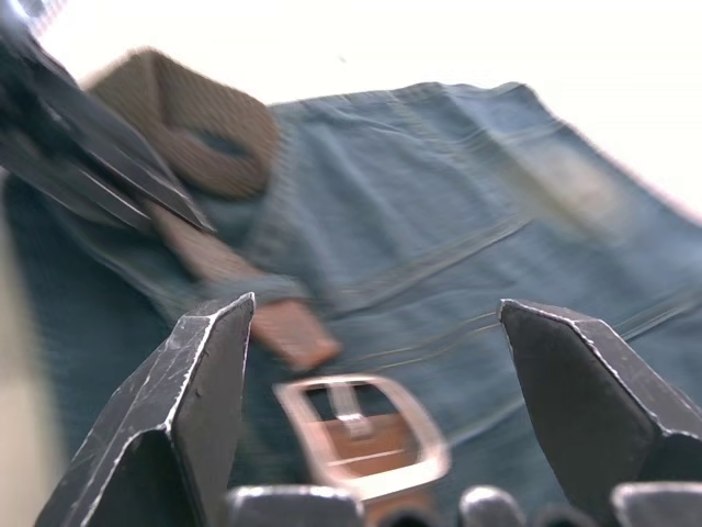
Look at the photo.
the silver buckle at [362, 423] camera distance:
135 mm
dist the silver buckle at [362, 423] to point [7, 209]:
154 mm
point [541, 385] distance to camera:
87 mm
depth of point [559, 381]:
80 mm
